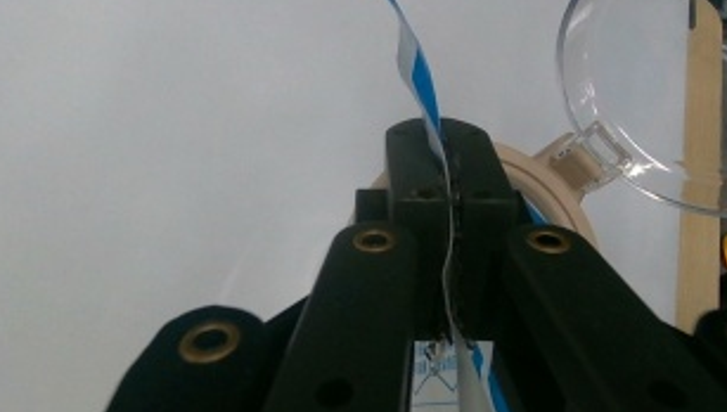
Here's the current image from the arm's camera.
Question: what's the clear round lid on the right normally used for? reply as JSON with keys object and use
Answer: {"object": "clear round lid", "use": "covering a container"}

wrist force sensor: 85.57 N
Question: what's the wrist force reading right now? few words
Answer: 85.57 N

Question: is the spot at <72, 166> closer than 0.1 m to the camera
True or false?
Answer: False

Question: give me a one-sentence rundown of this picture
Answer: A black gripper pinches a thin blue and white packet above a beige round container with its clear lid flipped open, on a pale surface.

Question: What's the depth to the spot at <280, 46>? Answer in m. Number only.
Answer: 0.261

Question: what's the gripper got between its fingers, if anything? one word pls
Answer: Packet

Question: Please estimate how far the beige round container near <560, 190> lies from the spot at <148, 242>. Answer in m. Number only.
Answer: 0.167

